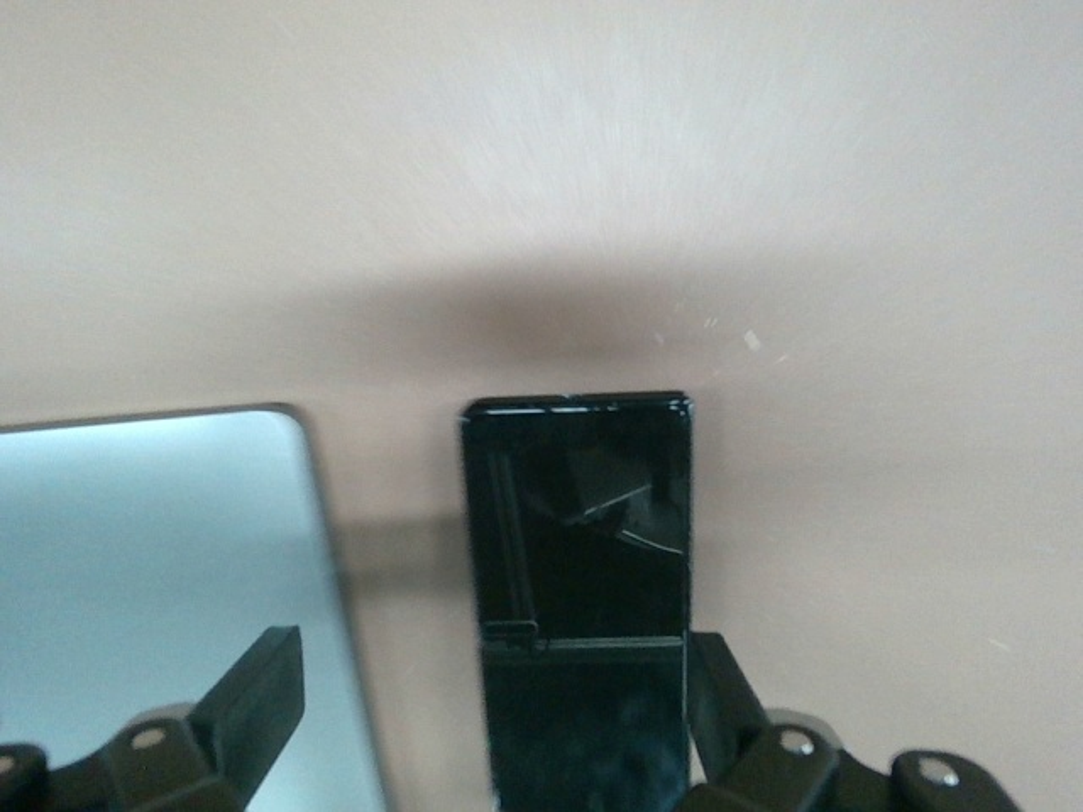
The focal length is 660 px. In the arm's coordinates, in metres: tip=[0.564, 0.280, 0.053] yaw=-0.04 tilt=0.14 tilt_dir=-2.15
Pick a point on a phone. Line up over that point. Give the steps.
Phone: pixel (584, 559)
Going straight down, the gripper lands at: (518, 575)
Offset right in the picture ≈ 0.021 m
Offset up in the picture ≈ 0.007 m
Picture right, in the arm's axes = (cos(yaw), sin(yaw)) = (cos(-0.04), sin(-0.04)) = (0.999, -0.040)
Picture up, in the arm's axes = (-sin(yaw), cos(yaw)) = (0.040, 0.999)
Move = offset right · picture right + offset up · picture up = 0.021 · (0.999, -0.040) + 0.007 · (0.040, 0.999) = (0.021, 0.006) m
New position = tip + move = (0.564, 0.280) + (0.021, 0.006) = (0.585, 0.286) m
Length of the move = √(0.021² + 0.006²) = 0.022 m
Lined up before the move (within 0.02 m)? 0.022 ≥ 0.02, so no
